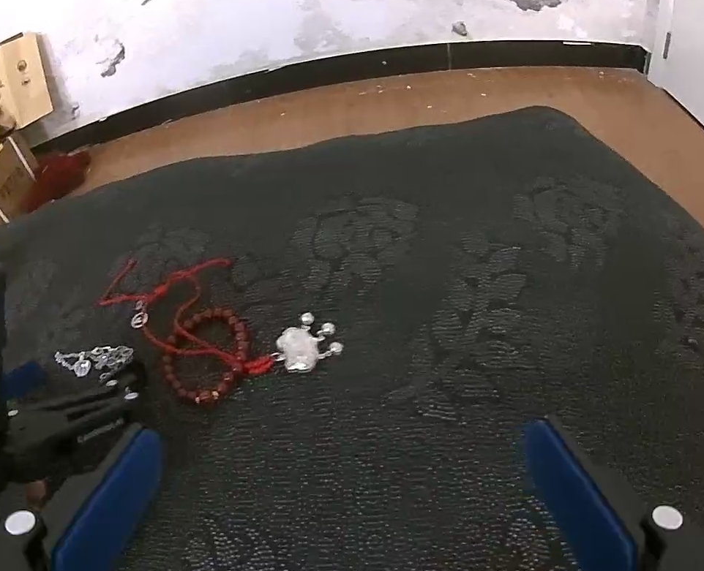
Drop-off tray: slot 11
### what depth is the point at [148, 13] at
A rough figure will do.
119 cm.

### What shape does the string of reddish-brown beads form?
It forms a round loop.

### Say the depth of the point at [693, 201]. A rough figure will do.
89 cm.

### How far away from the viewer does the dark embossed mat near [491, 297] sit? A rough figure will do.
27 cm.

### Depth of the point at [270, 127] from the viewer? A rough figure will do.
134 cm.

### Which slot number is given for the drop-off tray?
The drop-off tray is given as slot 11.

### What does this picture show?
It shows some jewelry, including a beaded loop and a silvery pendant on a red cord, lying on a dark patterned cloth in front of a robot gripper.

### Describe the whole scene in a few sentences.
A dark, floral-textured cloth surface fills most of the view, with a red cord, a string of reddish-brown beads, a silvery pendant and a small silver chain lying on its left side. Blue and black gripper fingers reach in from the lower edges. Behind the surface are a brown floor, a worn white wall with a black baseboard, and some boxes at the left.

